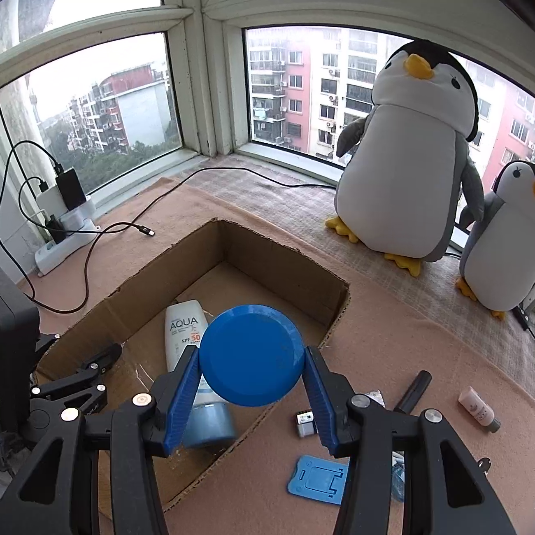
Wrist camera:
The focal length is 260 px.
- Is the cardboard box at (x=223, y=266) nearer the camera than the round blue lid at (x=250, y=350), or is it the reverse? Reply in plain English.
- In this photo, of the cardboard box at (x=223, y=266) and the round blue lid at (x=250, y=350), the one closer to the camera is the round blue lid.
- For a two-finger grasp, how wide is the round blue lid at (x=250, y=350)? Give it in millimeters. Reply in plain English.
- To fit around the round blue lid at (x=250, y=350), the fingers should spread 45 millimeters.
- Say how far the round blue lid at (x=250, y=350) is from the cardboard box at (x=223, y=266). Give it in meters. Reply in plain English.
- The direct distance between the round blue lid at (x=250, y=350) and the cardboard box at (x=223, y=266) works out to 0.206 meters.
